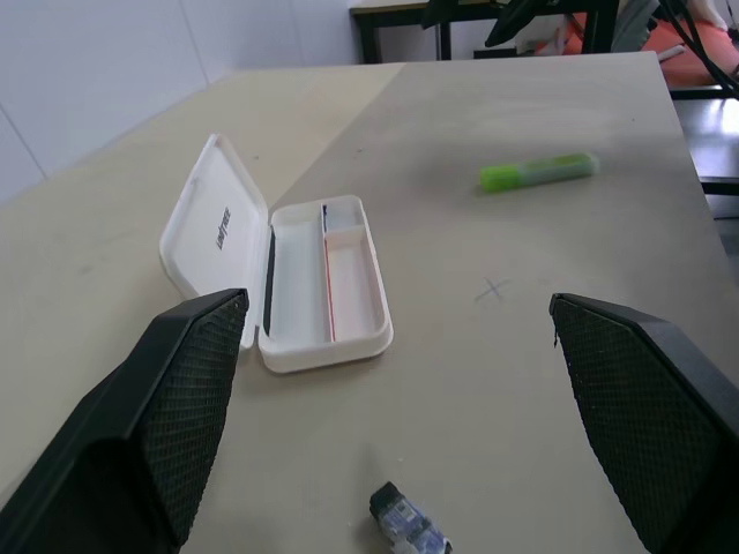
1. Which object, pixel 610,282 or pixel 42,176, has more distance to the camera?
pixel 42,176
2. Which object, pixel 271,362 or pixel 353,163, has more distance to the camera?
pixel 353,163
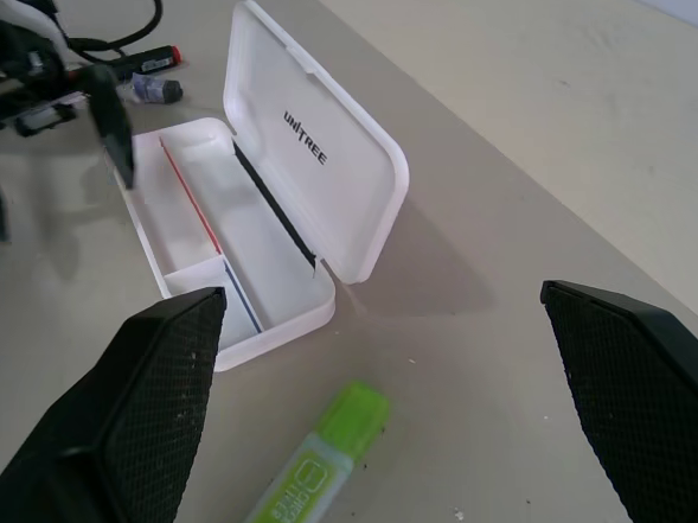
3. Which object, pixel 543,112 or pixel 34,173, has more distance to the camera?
pixel 543,112
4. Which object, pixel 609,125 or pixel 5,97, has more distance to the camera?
pixel 609,125
